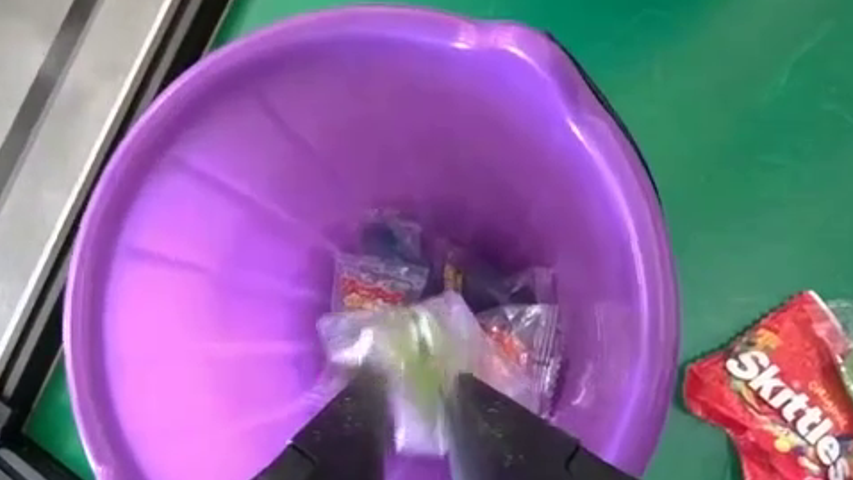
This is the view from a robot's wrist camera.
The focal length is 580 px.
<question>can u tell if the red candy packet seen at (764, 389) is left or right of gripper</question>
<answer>right</answer>
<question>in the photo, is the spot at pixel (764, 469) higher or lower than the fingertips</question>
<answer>lower</answer>
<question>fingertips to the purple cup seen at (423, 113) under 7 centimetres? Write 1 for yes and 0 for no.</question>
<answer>0</answer>
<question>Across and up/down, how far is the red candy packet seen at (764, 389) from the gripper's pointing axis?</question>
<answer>right by 6 inches, down by 2 inches</answer>
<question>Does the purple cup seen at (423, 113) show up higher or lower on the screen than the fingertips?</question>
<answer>higher</answer>
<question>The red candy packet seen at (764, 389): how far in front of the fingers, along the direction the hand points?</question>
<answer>around 4 inches</answer>
